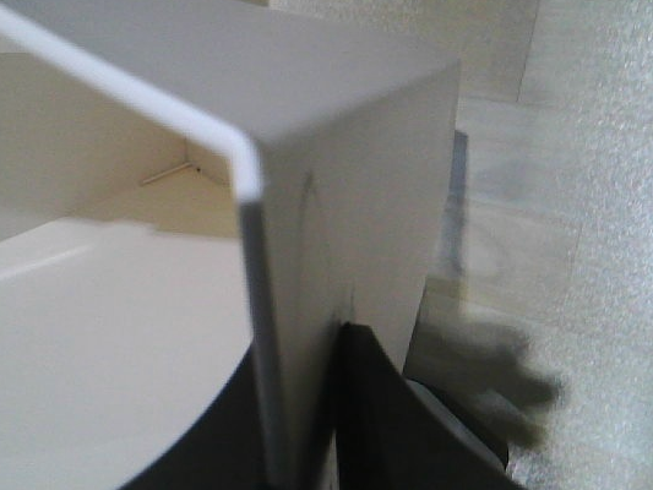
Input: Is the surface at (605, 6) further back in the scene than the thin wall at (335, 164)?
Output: Yes.
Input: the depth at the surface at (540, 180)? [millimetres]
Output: 738 millimetres or so.
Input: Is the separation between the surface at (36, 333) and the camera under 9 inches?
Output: No.
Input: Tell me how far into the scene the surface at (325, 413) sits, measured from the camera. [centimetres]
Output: Roughly 11.7 centimetres from the viewpoint.
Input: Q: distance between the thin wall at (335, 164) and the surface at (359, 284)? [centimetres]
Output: My estimate is 4.8 centimetres.
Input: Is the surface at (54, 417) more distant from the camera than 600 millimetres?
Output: No.
